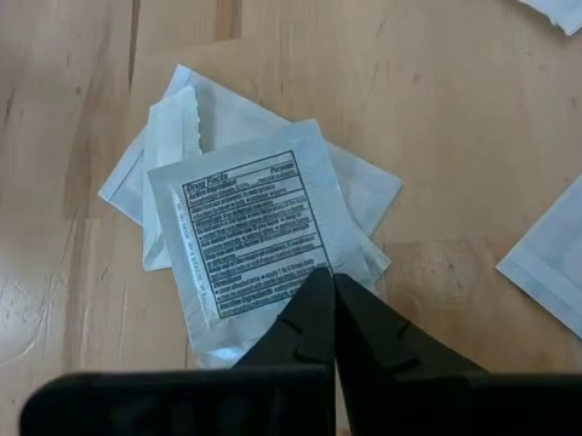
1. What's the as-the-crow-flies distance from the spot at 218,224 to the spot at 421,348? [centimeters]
roughly 6.9 centimeters
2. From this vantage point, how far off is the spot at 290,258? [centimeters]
roughly 11.2 centimeters
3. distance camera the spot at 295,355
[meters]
roughly 0.062 meters
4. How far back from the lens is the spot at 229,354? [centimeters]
roughly 10.7 centimeters
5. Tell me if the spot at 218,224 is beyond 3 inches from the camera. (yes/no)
yes
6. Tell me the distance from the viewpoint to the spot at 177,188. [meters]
roughly 0.120 meters
